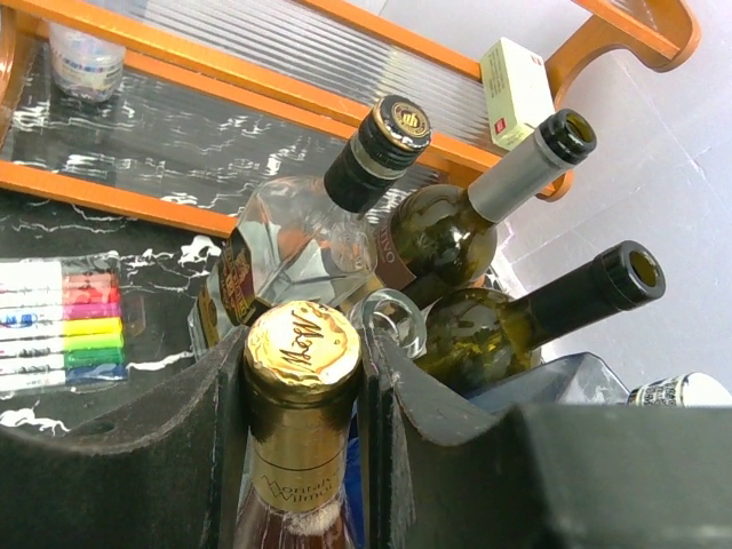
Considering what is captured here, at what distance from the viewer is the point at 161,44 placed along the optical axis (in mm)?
324

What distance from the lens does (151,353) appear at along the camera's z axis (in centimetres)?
38.2

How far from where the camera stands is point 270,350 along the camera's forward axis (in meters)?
0.110

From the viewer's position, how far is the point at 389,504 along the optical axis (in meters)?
0.085

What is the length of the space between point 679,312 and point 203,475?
557 mm

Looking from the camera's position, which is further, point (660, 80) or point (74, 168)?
point (660, 80)

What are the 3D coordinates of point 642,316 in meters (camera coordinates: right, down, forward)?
(0.294, 0.045, 0.546)

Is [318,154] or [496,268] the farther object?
[496,268]

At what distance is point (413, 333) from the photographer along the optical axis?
19.5 centimetres

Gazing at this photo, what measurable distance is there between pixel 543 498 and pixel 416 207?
0.294m

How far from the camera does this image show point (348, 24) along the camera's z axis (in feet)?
1.460

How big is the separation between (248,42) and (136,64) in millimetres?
177

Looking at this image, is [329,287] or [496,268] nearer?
[329,287]

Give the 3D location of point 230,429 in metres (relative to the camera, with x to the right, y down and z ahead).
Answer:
(-0.029, 0.034, 0.105)

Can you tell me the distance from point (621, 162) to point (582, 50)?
121 millimetres

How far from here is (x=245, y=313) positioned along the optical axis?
0.968 feet

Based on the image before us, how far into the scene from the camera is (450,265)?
0.318 m

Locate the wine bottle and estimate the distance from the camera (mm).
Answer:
[301, 456], 122 mm
